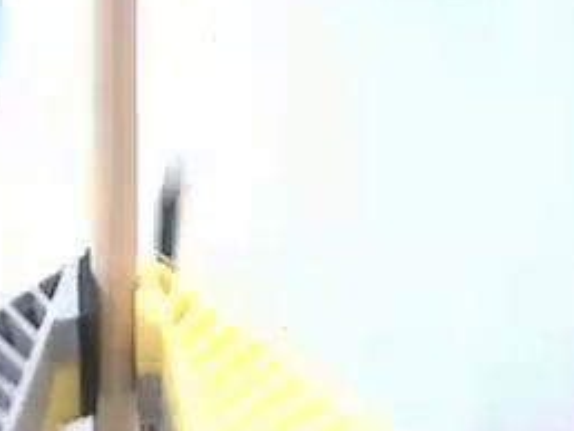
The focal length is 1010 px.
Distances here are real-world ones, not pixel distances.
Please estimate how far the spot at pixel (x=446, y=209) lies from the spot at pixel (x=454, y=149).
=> Around 0.4 ft
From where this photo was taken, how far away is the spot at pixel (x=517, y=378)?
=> Around 6.2 ft
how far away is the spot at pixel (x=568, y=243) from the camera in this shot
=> Around 6.0 ft
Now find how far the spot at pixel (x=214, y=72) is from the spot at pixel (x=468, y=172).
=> Around 1.7 ft
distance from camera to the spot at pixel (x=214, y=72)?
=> Around 6.5 ft
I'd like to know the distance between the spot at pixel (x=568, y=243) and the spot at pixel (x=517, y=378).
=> Around 0.8 ft
